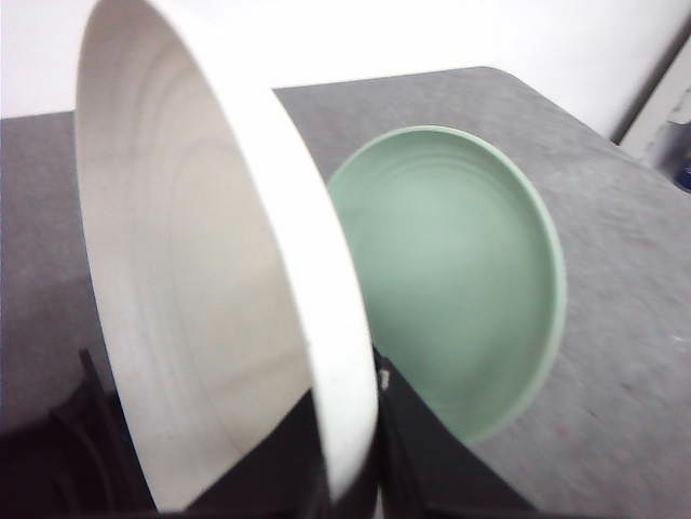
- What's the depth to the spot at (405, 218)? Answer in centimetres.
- 34.1 centimetres
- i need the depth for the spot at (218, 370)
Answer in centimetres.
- 20.1 centimetres
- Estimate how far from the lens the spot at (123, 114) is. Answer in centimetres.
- 18.1 centimetres
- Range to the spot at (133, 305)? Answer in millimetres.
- 233 millimetres
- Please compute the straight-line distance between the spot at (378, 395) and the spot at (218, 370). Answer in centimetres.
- 11.6 centimetres
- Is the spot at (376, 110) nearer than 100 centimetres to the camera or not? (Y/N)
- Y
